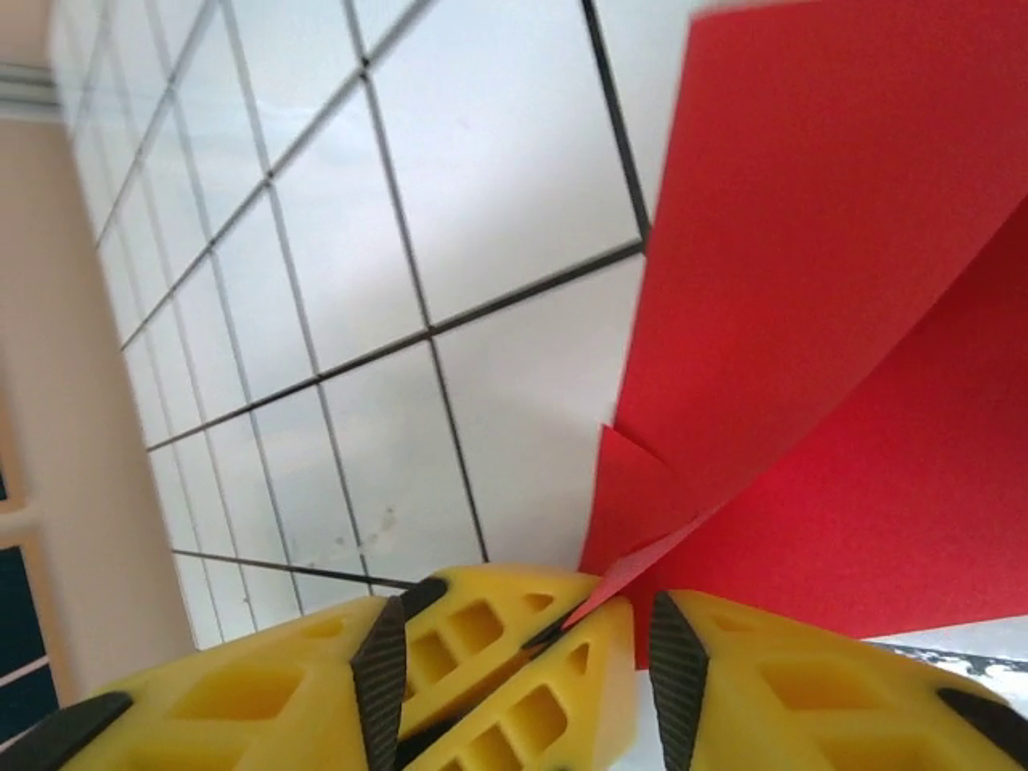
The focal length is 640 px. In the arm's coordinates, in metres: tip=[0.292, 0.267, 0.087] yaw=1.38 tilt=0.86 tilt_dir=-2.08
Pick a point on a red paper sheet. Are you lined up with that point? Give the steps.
Red paper sheet: at (847, 153)
Where the gripper would land if lowered straight down: (778, 487)
Gap right in the picture ≈ 0.009 m
Gap up in the picture ≈ 0.071 m
Picture right, in the arm's axes = (cos(yaw), sin(yaw)) = (cos(1.38), sin(1.38)) = (0.190, 0.982)
Picture up, in the arm's axes = (-sin(yaw), cos(yaw)) = (-0.982, 0.190)
Move = gap right × picture right + gap up × picture up = 0.009 × (0.190, 0.982) + 0.071 × (-0.982, 0.190) = (-0.068, 0.022) m
New position = tip + move = (0.292, 0.267) + (-0.068, 0.022) = (0.224, 0.289) m
Length of the move = √((-0.068)² + 0.022²) = 0.071 m
Lined up (within 0.02 m)? 0.071 ≥ 0.02, so no
